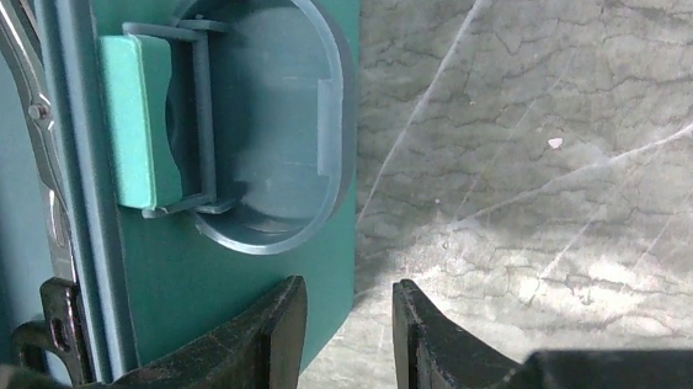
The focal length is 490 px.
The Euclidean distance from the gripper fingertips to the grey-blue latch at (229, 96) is 6.5 centimetres.
